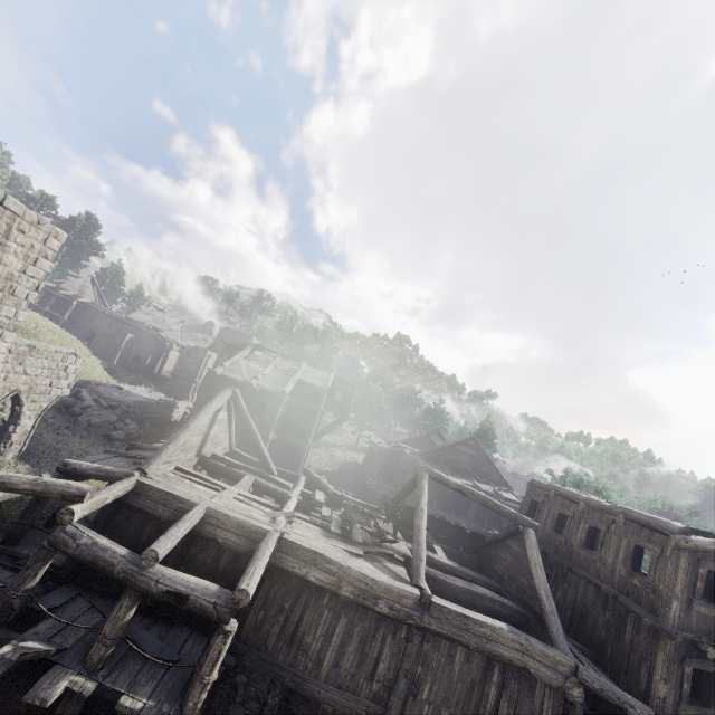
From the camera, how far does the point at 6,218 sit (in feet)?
38.2

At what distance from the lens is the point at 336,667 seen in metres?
9.82

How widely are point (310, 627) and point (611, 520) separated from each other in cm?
1197

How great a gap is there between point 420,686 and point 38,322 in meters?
33.1

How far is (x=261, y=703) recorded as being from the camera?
955 centimetres

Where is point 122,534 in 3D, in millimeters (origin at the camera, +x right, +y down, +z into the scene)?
(-6748, 5081, 10258)

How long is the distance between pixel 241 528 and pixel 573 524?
14.4 metres

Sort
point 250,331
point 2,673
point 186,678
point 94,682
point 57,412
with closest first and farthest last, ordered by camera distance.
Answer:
point 2,673 → point 94,682 → point 186,678 → point 57,412 → point 250,331

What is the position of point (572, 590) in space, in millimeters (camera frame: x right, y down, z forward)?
(8727, 9453, 14508)

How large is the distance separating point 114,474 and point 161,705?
600 centimetres

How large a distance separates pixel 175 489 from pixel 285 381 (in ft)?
49.7

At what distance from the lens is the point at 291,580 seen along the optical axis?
1021 centimetres

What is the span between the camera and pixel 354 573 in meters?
10.3

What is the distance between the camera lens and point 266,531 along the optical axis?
34.1 feet

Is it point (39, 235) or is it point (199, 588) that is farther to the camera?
point (39, 235)

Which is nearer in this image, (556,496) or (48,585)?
(48,585)

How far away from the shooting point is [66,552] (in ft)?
26.6

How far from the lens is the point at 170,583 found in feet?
26.4

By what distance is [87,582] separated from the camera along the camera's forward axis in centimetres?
989

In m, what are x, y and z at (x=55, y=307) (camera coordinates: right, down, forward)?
(-37.80, -6.22, 44.72)

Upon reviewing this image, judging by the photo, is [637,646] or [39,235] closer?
[637,646]

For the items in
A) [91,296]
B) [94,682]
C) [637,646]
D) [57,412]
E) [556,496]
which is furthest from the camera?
[91,296]

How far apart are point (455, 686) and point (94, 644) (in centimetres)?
913
